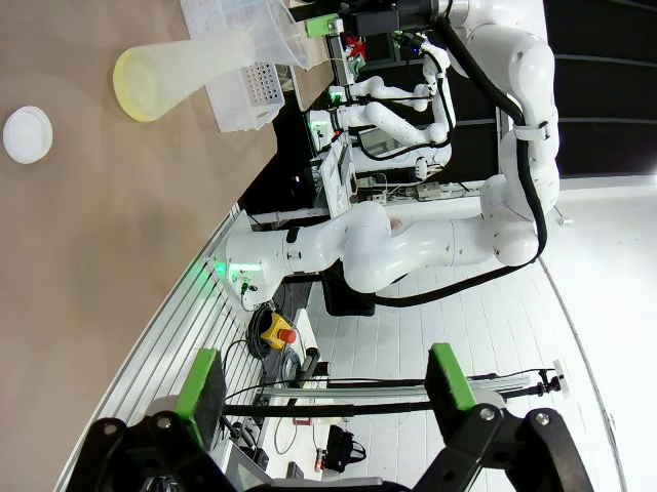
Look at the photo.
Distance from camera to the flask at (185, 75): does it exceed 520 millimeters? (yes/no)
No.
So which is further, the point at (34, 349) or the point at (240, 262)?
The point at (240, 262), it's more distant.
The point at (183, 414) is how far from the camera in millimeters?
Approximately 99 millimeters.
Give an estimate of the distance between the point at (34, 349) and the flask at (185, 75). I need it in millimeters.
I'd say 323 millimeters.
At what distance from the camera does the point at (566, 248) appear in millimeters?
3539 millimeters, roughly.
